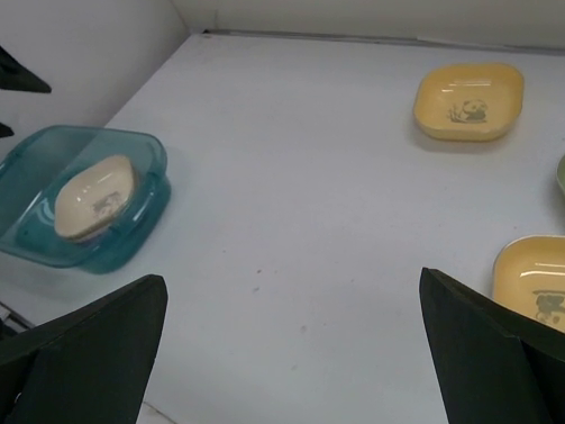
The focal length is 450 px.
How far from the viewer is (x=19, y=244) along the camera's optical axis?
799 millimetres

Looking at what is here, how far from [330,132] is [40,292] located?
1.710 ft

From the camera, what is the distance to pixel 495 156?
57.6 cm

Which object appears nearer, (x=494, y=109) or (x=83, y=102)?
(x=494, y=109)

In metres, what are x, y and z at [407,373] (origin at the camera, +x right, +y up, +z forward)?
(0.130, -0.169, 0.450)

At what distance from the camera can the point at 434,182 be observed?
58.4 centimetres

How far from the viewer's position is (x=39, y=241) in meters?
0.787

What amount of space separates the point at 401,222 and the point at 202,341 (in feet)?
0.962

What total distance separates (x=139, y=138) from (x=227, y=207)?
0.621 feet

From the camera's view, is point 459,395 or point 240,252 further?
point 240,252

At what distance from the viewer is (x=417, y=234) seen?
1.789 feet

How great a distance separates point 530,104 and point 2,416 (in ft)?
2.275

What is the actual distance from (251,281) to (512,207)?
342mm

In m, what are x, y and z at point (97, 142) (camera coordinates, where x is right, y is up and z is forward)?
(-0.328, 0.123, 0.808)

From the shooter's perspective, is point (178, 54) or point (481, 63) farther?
point (178, 54)

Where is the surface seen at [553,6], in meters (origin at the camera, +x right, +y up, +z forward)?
(0.397, 0.302, 0.631)

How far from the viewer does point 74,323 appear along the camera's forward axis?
0.100 m

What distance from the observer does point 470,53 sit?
0.715 metres

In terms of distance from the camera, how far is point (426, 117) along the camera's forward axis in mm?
638

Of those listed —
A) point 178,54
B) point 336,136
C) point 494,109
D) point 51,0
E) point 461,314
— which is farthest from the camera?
point 178,54

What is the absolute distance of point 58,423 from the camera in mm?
87

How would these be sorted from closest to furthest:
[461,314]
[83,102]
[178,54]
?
[461,314]
[83,102]
[178,54]

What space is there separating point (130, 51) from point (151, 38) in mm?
66
